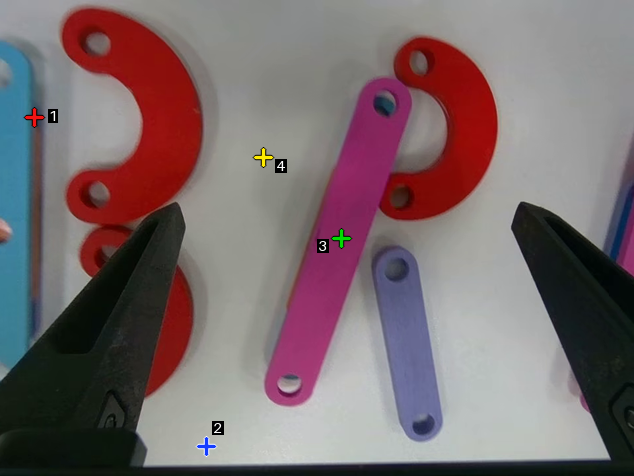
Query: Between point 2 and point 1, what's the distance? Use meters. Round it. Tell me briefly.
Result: Roughly 0.14 m in a straight line.
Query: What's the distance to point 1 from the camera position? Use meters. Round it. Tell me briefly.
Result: I'd say 0.14 m.
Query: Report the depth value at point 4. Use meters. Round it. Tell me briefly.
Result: About 0.16 m.
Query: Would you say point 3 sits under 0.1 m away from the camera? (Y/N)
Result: N
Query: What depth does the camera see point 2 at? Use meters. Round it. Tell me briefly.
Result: 0.18 m from the camera.
